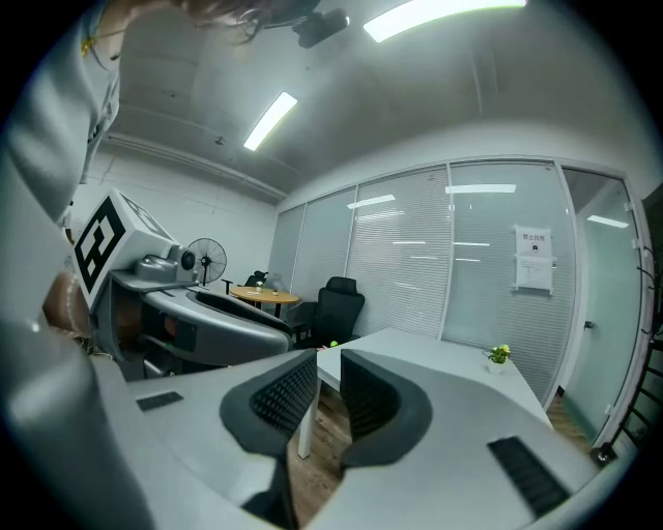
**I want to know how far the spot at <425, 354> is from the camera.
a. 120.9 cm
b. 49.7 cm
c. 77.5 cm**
c. 77.5 cm

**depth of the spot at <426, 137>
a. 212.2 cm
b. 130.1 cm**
b. 130.1 cm

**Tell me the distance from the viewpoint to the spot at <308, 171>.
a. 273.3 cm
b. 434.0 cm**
a. 273.3 cm

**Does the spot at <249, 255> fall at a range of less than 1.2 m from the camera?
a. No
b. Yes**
a. No

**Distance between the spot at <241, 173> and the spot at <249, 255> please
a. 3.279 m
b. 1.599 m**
b. 1.599 m

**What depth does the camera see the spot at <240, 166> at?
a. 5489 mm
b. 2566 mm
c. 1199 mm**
b. 2566 mm

